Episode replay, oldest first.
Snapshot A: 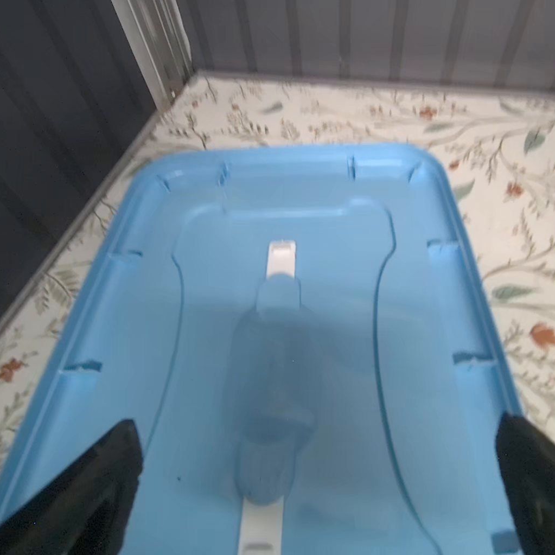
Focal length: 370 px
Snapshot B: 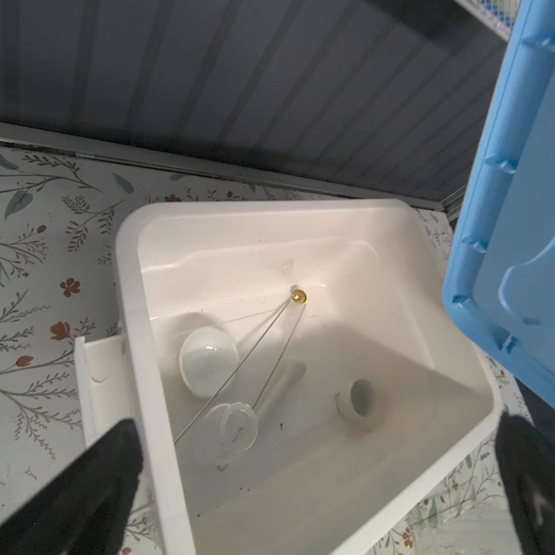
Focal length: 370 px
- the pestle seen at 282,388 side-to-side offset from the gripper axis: 1.5 inches to the left.
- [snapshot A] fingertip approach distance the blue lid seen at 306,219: 7.2 inches.
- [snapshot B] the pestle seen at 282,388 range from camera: 16.8 inches.
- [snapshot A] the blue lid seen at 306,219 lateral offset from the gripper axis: 0.3 inches to the left.
